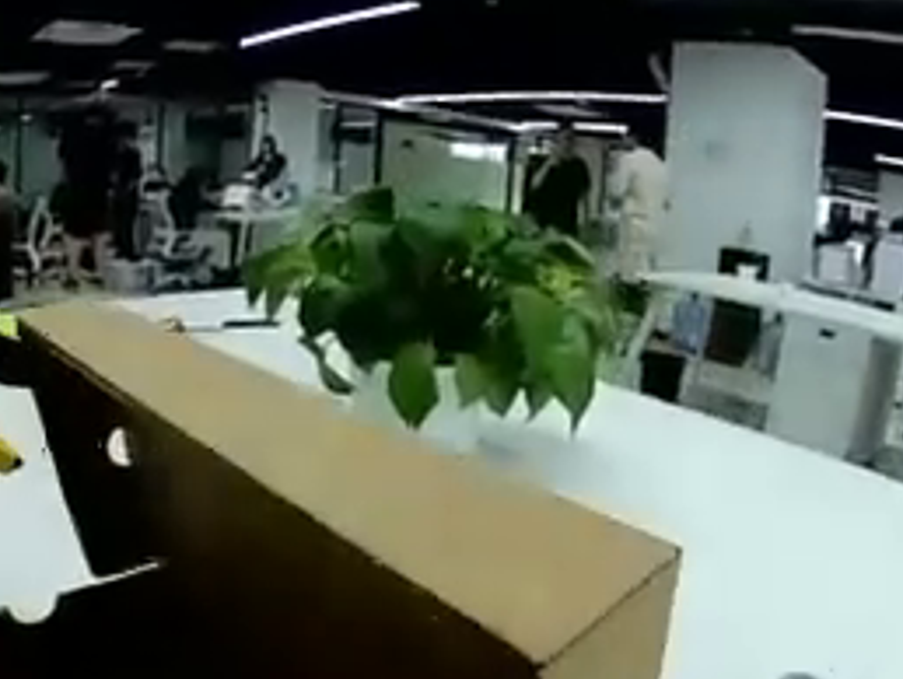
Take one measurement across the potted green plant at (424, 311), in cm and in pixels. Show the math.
Physical span ≈ 38.9 cm
Endpoints: (247, 276), (615, 349)
Span in the image = √((615 - 247)² + (349 - 276)²) = 375 px
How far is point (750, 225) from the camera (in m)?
4.97
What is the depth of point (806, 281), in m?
4.76
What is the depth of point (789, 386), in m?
2.82
